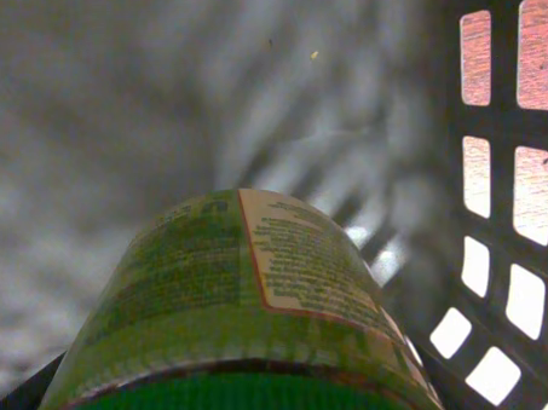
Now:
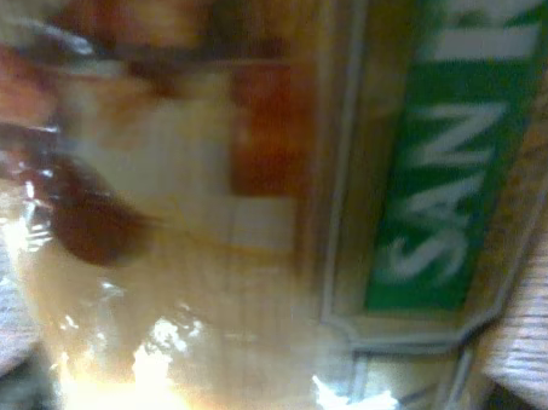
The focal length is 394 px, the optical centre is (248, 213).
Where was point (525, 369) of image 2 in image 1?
out of view
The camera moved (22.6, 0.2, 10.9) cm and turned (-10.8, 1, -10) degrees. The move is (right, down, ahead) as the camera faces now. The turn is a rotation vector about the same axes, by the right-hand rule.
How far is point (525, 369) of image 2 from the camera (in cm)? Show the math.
In image 1: out of view, so can't triangulate
Depth by eye ≈ 9.7 cm
